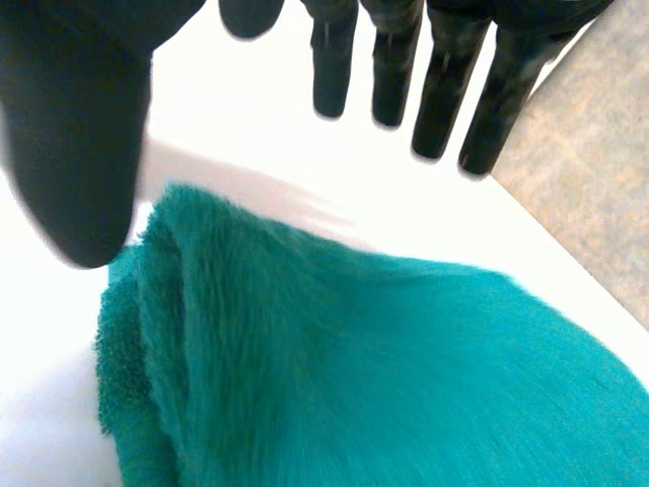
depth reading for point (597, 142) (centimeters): 67
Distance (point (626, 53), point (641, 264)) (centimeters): 36
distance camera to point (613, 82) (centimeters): 67
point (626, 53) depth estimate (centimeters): 67
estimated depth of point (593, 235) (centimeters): 65
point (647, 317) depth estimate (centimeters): 56
